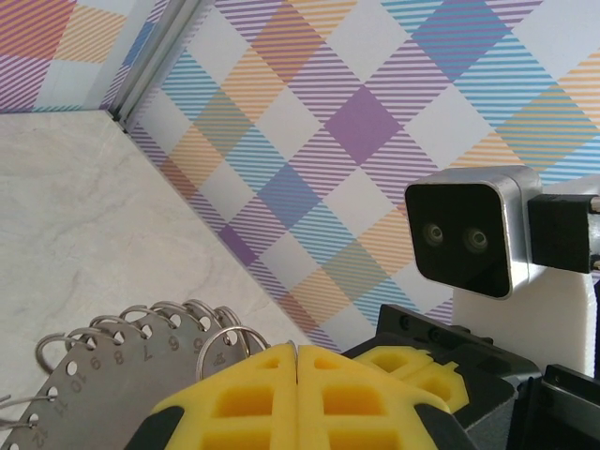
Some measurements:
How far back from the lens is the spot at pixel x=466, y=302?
15.0 cm
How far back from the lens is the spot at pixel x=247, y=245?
71.4 cm
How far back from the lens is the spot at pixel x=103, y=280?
44.5 cm
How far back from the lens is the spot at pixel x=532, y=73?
47.4 cm
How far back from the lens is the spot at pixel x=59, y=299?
39.6 cm
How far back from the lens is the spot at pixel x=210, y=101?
64.9 cm
